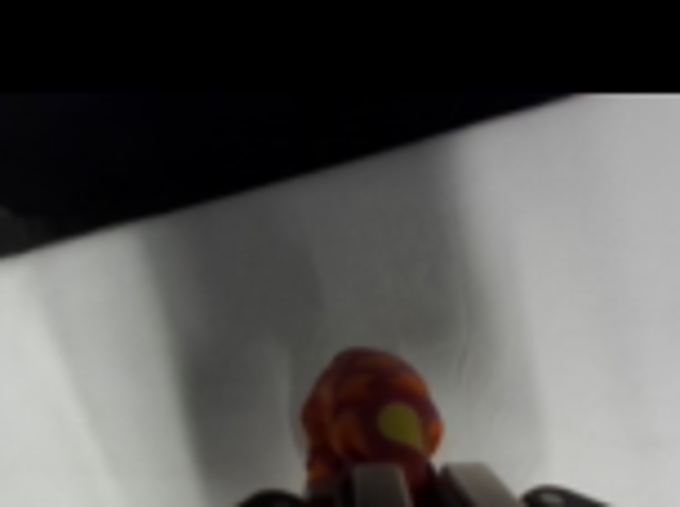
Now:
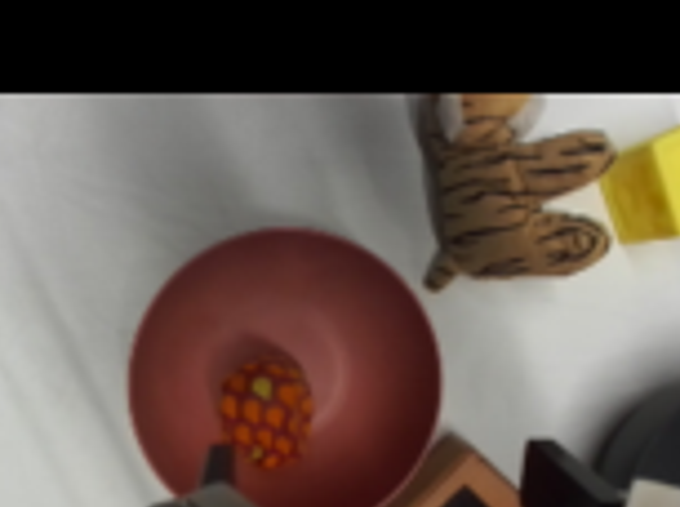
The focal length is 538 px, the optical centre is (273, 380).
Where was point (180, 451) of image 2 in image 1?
out of view
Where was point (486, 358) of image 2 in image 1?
out of view
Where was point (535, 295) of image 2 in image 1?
out of view
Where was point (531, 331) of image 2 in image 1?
out of view
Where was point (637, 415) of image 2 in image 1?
out of view
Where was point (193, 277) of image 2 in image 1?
out of view
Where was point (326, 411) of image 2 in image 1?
out of view
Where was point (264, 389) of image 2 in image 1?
out of view
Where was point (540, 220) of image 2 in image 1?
out of view
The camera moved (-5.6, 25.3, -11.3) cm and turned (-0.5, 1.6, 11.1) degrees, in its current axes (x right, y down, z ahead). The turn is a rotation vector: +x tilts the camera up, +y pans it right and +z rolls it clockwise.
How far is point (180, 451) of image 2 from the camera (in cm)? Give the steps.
In image 1: out of view, so can't triangulate
Estimated depth ≈ 32.5 cm
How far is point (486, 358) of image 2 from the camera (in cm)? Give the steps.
In image 1: out of view, so can't triangulate
Estimated depth ≈ 36.0 cm
